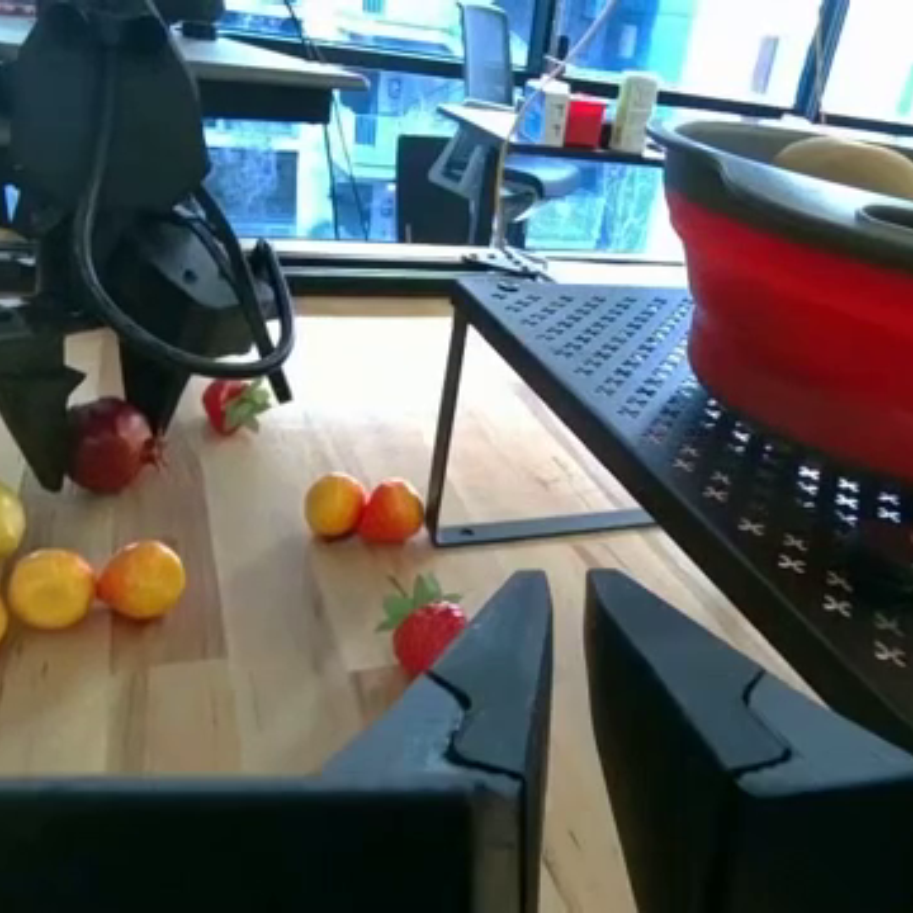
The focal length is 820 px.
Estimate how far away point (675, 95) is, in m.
3.484
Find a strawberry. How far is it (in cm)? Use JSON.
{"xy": [244, 404], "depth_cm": 49.4}
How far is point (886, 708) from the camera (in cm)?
15.3
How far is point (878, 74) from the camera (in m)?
3.636
